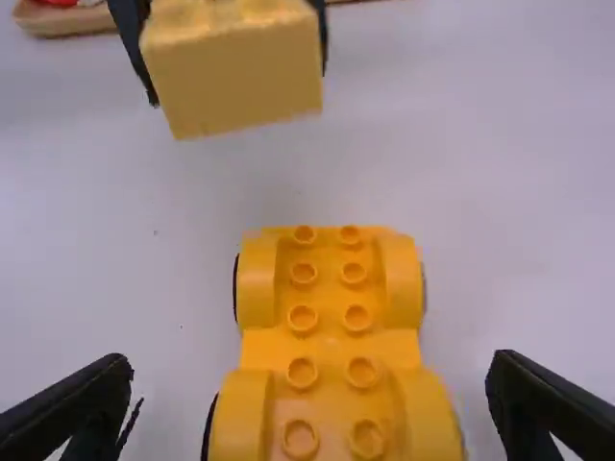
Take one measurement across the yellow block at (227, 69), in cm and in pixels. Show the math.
Actual size: about 3.2 cm
Edge pixels: (148, 69), (321, 69)
Size in pixels = 321 - 148 = 173 px
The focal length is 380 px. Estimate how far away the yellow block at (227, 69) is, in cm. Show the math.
Distance = focal length * actual size / size in pixels = 380 * 3.2 / 173 = 7.0 cm
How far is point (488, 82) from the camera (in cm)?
25.7
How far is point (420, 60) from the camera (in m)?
0.280
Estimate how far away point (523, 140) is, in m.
0.212
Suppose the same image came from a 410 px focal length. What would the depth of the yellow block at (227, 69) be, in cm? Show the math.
Distance = focal length * actual size / size in pixels = 410 * 3.2 / 173 = 7.6 cm
